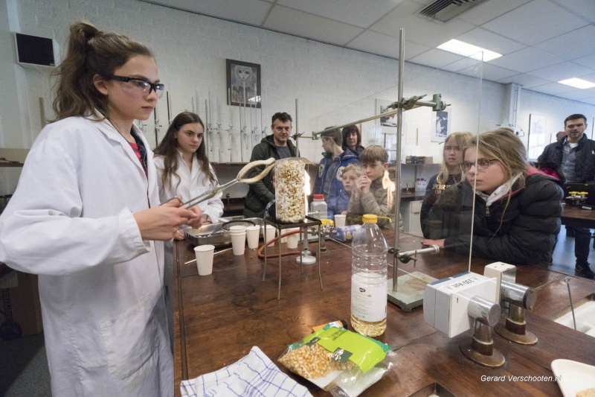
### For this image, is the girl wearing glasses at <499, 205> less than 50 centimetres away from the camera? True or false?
false

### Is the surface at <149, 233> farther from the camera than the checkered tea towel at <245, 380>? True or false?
true

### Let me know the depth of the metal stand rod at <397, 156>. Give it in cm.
92.8 centimetres

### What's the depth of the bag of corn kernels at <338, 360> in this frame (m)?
0.624 metres

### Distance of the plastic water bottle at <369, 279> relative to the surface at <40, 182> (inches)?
32.5 inches

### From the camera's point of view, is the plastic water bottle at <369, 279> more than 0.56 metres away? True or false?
true

